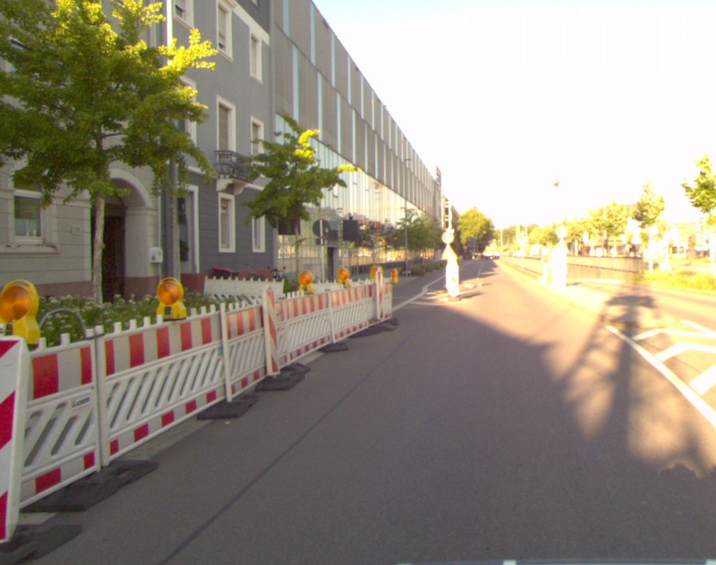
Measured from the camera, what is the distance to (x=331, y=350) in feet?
35.4

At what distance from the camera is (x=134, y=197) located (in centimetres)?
2001

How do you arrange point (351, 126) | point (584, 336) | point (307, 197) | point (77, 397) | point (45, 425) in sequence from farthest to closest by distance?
point (351, 126), point (307, 197), point (584, 336), point (77, 397), point (45, 425)

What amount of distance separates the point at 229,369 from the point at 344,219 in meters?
38.3

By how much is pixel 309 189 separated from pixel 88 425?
17.4m

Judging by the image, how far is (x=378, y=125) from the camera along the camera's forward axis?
59374 millimetres

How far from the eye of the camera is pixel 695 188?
23793 mm

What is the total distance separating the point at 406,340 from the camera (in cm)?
1234

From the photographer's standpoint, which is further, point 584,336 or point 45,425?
point 584,336

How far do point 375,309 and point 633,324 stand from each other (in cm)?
557

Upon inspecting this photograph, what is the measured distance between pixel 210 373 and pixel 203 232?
18.0 m

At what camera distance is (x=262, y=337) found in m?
7.81

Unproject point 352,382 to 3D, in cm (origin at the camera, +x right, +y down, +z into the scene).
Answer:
(3, 136, 858)

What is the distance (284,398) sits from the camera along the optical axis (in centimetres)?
763

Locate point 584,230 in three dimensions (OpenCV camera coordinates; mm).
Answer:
(25922, -5893, 64435)

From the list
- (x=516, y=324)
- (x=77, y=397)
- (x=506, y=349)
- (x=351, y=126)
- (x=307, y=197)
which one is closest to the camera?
(x=77, y=397)

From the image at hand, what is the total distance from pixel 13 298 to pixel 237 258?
38.7ft

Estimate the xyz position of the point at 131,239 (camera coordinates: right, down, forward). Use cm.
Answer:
(-641, -135, 2053)

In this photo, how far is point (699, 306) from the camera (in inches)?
613

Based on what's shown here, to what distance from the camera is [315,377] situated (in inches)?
357

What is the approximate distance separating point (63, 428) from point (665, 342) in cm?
898

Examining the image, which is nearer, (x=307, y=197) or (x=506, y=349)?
(x=506, y=349)

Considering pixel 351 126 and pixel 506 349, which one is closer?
pixel 506 349
